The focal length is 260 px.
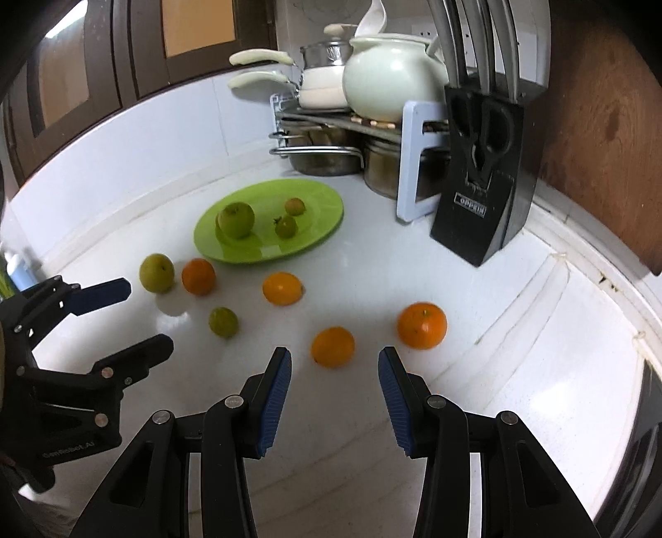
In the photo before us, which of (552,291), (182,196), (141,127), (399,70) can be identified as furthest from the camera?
(182,196)

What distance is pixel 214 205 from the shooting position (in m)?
0.378

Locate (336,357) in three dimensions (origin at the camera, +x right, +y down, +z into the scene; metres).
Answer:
(0.001, 0.056, 0.190)

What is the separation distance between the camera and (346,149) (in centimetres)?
40.1

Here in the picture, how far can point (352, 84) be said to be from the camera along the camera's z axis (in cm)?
26.2

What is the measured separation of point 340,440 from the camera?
0.531 feet

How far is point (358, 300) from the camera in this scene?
0.252 metres

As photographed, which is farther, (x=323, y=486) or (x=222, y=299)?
(x=222, y=299)

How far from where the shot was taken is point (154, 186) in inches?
17.24

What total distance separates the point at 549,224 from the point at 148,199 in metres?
0.782

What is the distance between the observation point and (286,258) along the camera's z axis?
0.992 feet

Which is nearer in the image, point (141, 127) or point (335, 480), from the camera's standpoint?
point (335, 480)

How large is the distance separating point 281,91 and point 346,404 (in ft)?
2.066

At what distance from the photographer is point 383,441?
15.9 centimetres

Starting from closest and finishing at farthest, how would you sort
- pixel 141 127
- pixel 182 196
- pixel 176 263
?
1. pixel 176 263
2. pixel 141 127
3. pixel 182 196

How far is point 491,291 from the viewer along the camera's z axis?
0.250 m

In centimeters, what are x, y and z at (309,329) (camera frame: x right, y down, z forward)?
(-2.3, 4.2, 23.2)

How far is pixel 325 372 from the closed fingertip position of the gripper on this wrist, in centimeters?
8.2

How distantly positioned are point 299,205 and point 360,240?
0.342 ft

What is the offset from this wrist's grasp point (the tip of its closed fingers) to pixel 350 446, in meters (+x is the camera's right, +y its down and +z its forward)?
(0.010, 0.081, 0.029)

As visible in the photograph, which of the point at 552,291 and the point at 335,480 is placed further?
the point at 552,291

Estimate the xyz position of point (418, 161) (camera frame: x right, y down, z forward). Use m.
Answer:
(0.100, -0.145, 0.266)

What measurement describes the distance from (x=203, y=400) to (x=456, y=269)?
29.7cm

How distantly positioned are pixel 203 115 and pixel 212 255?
1.245 feet

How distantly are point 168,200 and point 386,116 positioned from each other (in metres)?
0.488

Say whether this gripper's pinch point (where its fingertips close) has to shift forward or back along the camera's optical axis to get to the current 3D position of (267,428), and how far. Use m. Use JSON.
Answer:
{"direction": "back", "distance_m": 0.057}

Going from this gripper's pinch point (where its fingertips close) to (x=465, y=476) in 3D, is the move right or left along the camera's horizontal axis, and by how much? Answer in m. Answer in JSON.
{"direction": "right", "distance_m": 0.031}
